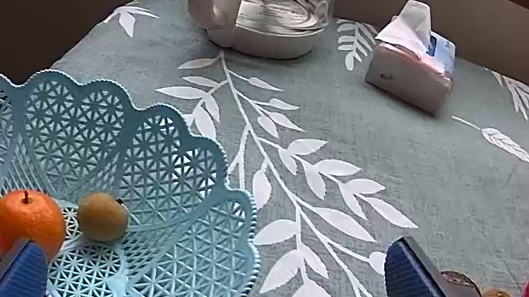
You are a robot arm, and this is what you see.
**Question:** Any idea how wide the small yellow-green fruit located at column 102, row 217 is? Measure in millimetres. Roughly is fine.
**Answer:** The estimated width of the small yellow-green fruit located at column 102, row 217 is 29 millimeters.

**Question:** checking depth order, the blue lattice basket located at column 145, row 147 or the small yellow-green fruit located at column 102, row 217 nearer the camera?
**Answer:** Looking at the blue lattice basket located at column 145, row 147 and the small yellow-green fruit located at column 102, row 217, what sits nearer the lens is the small yellow-green fruit.

